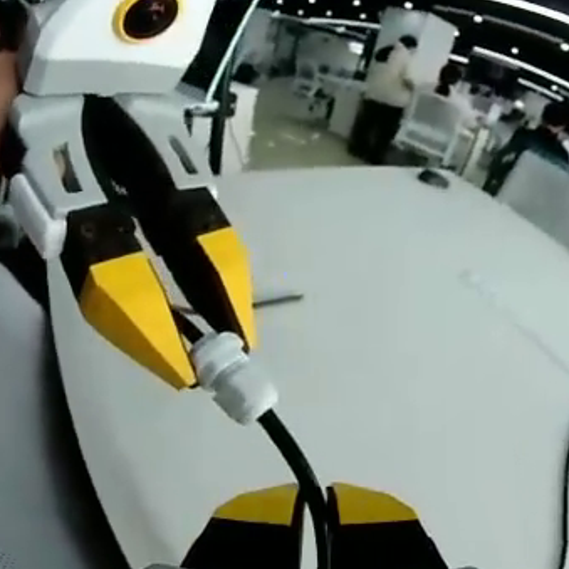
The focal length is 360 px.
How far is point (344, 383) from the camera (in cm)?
34.4
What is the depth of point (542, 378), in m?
0.405
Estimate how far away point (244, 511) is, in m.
0.081
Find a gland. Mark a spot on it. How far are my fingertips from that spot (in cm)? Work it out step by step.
Where the fingertips would meet: at (314, 475), depth ≈ 12.5 cm
Gland: at (230, 373), depth ≈ 11.1 cm
Forward = object depth - fingertip depth = 11.1 - 12.5 = -1.4 cm
Right of the fingertips ≈ -2.7 cm
Down from the fingertips ≈ -4.3 cm
Distance = sqrt(forward^2 + right^2 + down^2) = sqrt((-1.4)^2 + (-2.7)^2 + (-4.3)^2) = 5.3 cm
